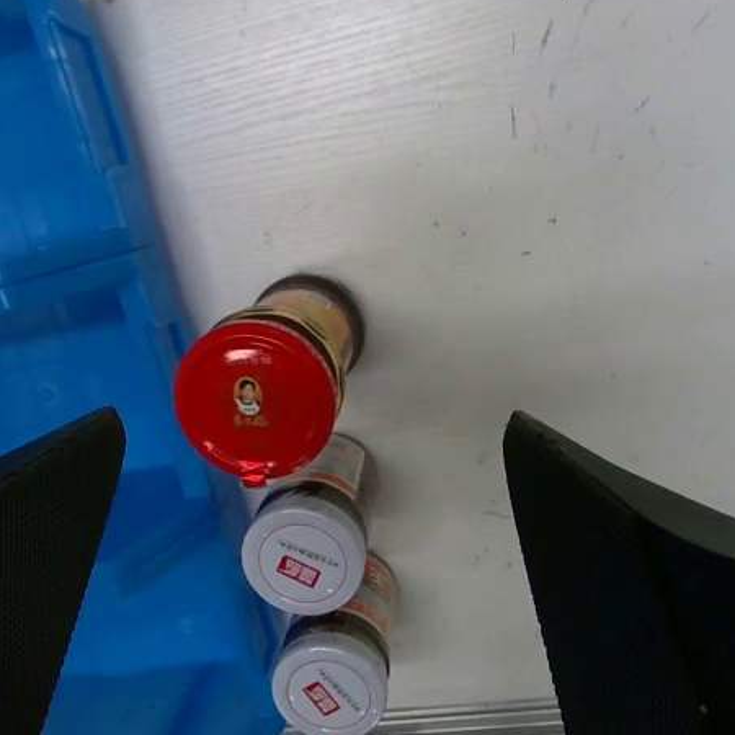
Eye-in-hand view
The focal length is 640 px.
**Question:** Is the target, the metal table-edge rail at x=539, y=711, left or right of where the fingers are?
Options: left | right
**Answer:** right

**Question:** How far is the metal table-edge rail at x=539, y=711 from where the picture was taken?
Options: 94.0 cm | 204.7 cm | 19.9 cm | 43.2 cm
**Answer:** 43.2 cm

